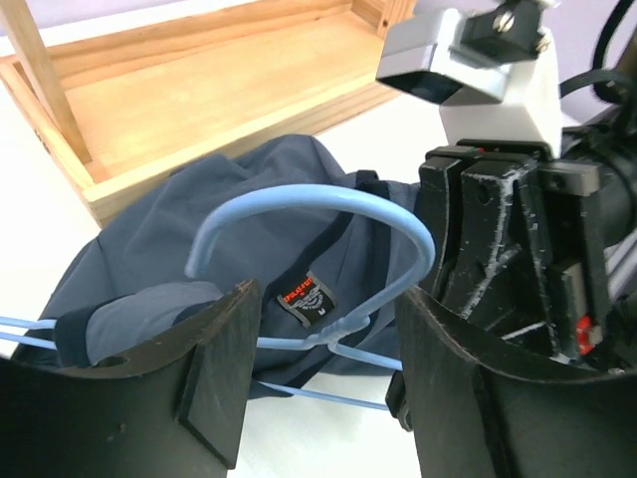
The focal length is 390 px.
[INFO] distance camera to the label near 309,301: 33.5 cm.
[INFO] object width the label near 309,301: 3.6 cm.
